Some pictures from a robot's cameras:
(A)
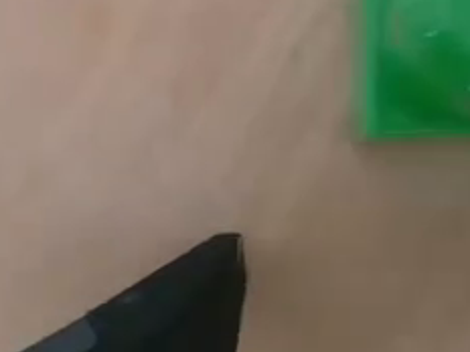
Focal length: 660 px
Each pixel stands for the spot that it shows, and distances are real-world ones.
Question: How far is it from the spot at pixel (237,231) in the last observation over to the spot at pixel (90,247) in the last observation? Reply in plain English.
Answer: The distance is about 0.9 in.

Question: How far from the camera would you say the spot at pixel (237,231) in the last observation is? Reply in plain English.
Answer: The depth is 4.3 in.

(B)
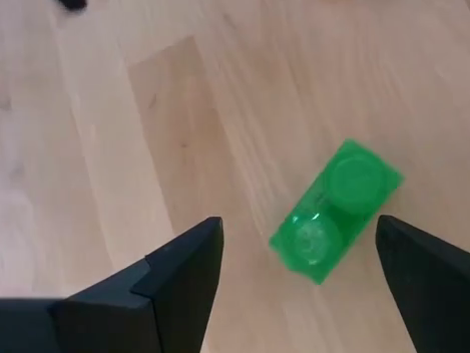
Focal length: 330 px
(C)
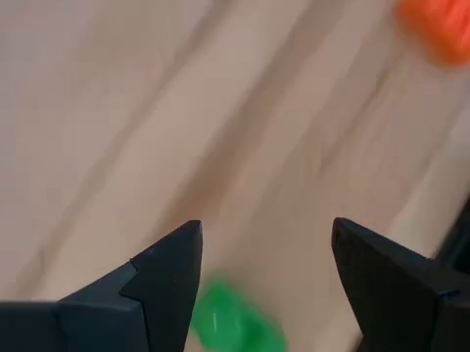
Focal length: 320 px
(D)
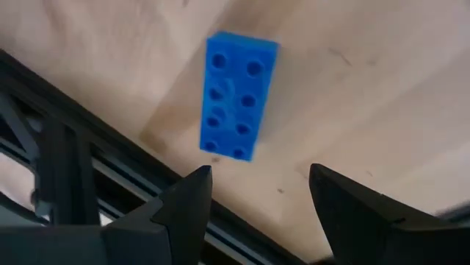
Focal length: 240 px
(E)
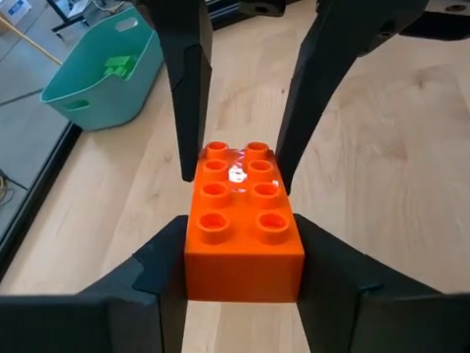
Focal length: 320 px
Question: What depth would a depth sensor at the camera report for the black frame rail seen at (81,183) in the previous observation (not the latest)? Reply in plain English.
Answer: Roughly 5.9 in.

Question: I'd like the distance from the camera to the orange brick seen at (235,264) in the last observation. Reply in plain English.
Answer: It's about 3.2 in away.

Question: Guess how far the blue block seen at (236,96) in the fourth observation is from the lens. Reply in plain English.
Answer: It's 4.6 in away.

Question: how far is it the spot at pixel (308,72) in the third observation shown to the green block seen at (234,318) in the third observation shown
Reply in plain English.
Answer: I'd say 6.4 in.

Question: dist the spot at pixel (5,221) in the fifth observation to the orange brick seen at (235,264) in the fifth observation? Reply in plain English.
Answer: Approximately 99.2 in.

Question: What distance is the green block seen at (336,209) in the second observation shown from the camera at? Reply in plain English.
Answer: Depth: 5.1 in.

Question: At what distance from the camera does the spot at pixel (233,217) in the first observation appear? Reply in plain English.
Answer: I'd say 4.3 in.

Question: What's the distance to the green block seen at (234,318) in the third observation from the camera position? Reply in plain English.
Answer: That's 7.1 in.

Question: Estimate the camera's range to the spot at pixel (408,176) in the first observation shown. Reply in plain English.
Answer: Somewhere near 4.3 in.

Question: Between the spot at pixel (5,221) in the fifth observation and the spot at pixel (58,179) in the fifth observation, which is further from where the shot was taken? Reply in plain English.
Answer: Probably the spot at pixel (5,221) in the fifth observation.

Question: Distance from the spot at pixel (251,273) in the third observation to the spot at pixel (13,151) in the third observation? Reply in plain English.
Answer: 6.3 in or so.

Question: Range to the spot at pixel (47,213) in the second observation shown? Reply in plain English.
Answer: About 8.7 in from the camera.

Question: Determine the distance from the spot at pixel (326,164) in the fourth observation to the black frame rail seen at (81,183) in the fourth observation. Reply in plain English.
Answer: Best guess: 6.3 in.

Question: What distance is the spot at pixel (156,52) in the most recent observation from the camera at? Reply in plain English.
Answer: Its depth is about 19.2 in.

